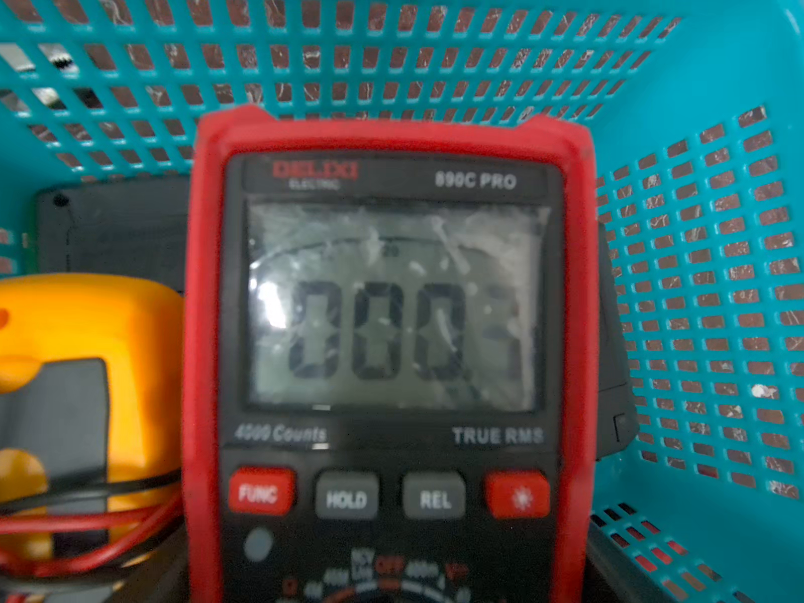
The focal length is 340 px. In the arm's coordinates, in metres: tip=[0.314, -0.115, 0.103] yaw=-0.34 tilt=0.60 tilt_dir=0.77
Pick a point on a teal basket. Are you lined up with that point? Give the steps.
Teal basket: at (56, 93)
Where the gripper would land if it went straight down: (385, 490)
Error right in the picture ≈ -0.100 m
Error up in the picture ≈ 0.115 m
Picture right, in the arm's axes = (cos(yaw), sin(yaw)) = (cos(-0.34), sin(-0.34)) = (0.943, -0.333)
Picture up, in the arm's axes = (-sin(yaw), cos(yaw)) = (0.333, 0.943)
Move = error right * picture right + error up * picture up = -0.100 * (0.943, -0.333) + 0.115 * (0.333, 0.943) = (-0.056, 0.142) m
Target = tip + move = (0.314, -0.115) + (-0.056, 0.142) = (0.258, 0.027) m
Length of the move = sqrt((-0.056)^2 + 0.142^2) = 0.153 m
Lined up (within 0.02 m)? 0.153 >= 0.02, so no
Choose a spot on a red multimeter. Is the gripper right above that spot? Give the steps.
Red multimeter: at (417, 241)
Where the gripper would land if it went straight down: (385, 490)
Error right in the picture ≈ -0.004 m
Error up in the picture ≈ 0.059 m
Picture right, in the arm's axes = (cos(yaw), sin(yaw)) = (cos(-0.34), sin(-0.34)) = (0.943, -0.333)
Picture up, in the arm's axes = (-sin(yaw), cos(yaw)) = (0.333, 0.943)
Move = error right * picture right + error up * picture up = -0.004 * (0.943, -0.333) + 0.059 * (0.333, 0.943) = (0.016, 0.057) m
Target = tip + move = (0.314, -0.115) + (0.016, 0.057) = (0.330, -0.058) m
Length of the move = sqrt(0.016^2 + 0.057^2) = 0.059 m
Lined up (within 0.02 m)? 0.059 >= 0.02, so no
